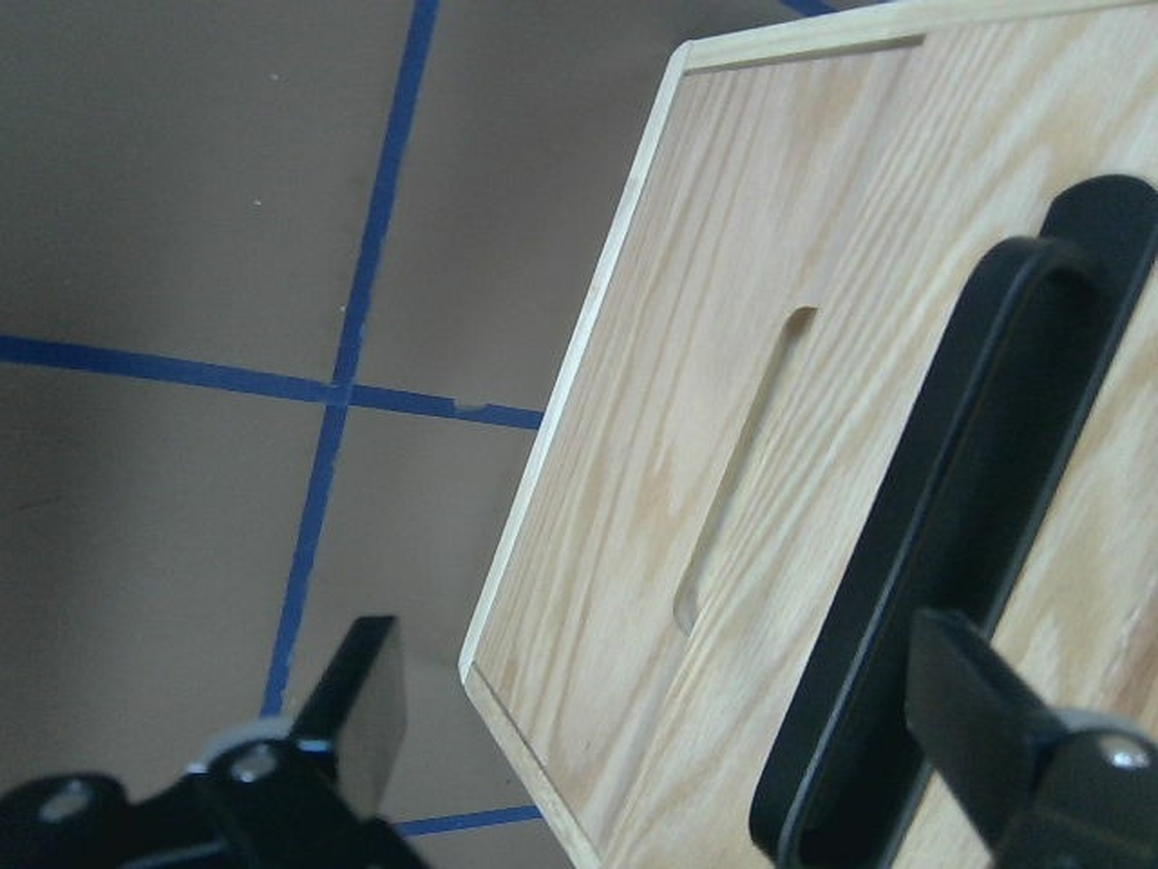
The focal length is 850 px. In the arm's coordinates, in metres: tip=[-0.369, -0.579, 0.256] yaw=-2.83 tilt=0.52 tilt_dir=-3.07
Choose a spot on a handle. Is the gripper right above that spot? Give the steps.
Handle: pixel (959, 544)
Going straight down, the gripper lands at: (350, 361)
Offset right in the image ≈ 0.087 m
Offset up in the image ≈ -0.004 m
Image right, in the arm's axes = (cos(yaw), sin(yaw)) = (cos(-2.83), sin(-2.83)) = (-0.952, -0.307)
Image up, in the arm's axes = (-sin(yaw), cos(yaw)) = (0.307, -0.952)
Move = offset right × image right + offset up × image up = 0.087 × (-0.952, -0.307) + (-0.004) × (0.307, -0.952) = (-0.084, -0.023) m
Goal = tip + move = (-0.369, -0.579) + (-0.084, -0.023) = (-0.453, -0.602) m
Length of the move = √((-0.084)² + (-0.023)²) = 0.087 m
Lined up (within 0.02 m)? 0.087 ≥ 0.02, so no
